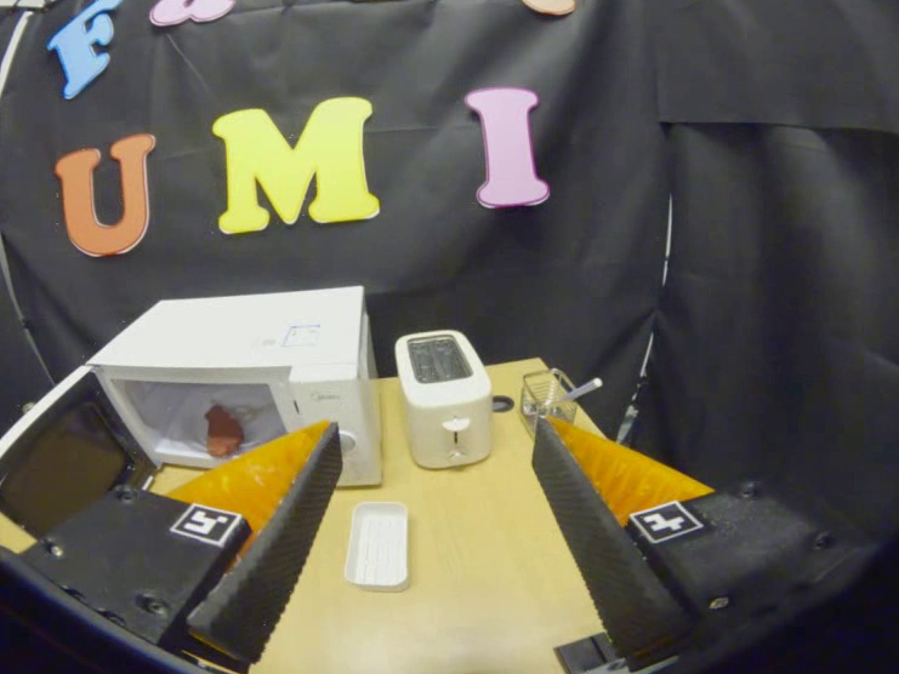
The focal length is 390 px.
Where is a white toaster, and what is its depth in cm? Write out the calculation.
Location: (442, 395)
Edge pixels: (404, 406), (491, 391)
Size in the image = √((491 - 404)² + (406 - 391)²) = 88 px
True size ≈ 12.5 cm
Distance from the camera = focal length · true size / size in the image = 390 · 12.5 / 88 = 55.4 cm
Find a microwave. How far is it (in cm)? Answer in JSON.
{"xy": [248, 352], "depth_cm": 47.0}
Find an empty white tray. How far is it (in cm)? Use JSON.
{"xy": [377, 543], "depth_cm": 39.0}
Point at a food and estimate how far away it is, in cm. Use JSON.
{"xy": [223, 428], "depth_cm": 56.1}
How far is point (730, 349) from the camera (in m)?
0.732
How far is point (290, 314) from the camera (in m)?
0.592
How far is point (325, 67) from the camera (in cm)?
73.8
